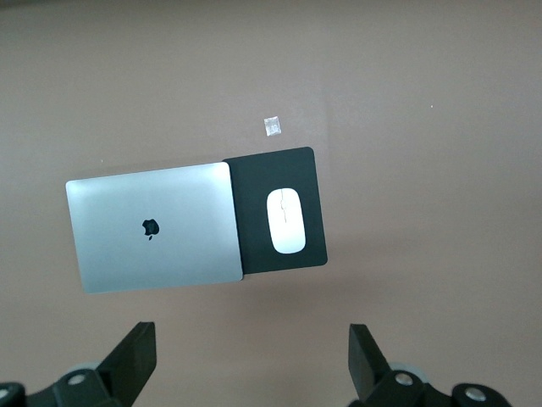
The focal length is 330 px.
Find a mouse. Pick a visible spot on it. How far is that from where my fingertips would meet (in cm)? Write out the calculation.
Where the fingertips would meet: pixel (253, 331), depth ≈ 16.4 cm
Mouse: pixel (284, 214), depth ≈ 56.9 cm
Forward = object depth - fingertip depth = 56.9 - 16.4 = 40.5 cm
Right of the fingertips ≈ 3.0 cm
Down from the fingertips ≈ -5.0 cm
Total distance = sqrt(forward^2 + right^2 + down^2) = sqrt(40.5^2 + 3.0^2 + (-5.0)^2) = 40.9 cm
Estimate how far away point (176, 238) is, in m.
0.58
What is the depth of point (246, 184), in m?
0.57
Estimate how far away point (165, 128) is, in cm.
57.3
